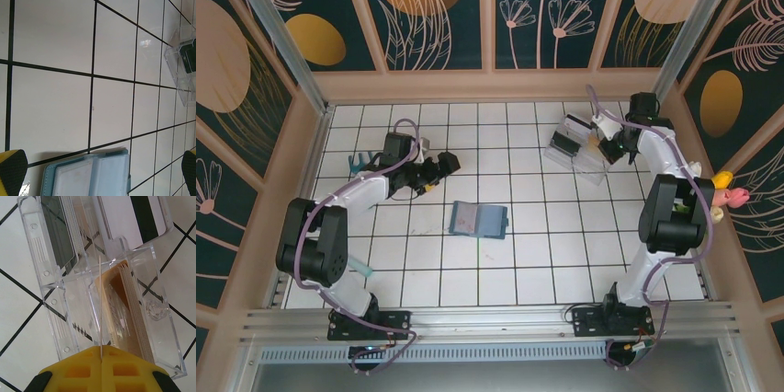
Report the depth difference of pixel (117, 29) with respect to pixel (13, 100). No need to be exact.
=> 96 millimeters.
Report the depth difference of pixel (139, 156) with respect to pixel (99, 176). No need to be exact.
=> 96 millimeters.
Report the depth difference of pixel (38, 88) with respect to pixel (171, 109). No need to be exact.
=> -239 millimeters.
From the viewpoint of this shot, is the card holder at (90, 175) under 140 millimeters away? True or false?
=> False.
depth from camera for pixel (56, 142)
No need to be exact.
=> 184 millimeters.
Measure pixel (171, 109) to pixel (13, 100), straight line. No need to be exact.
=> 369 millimeters.
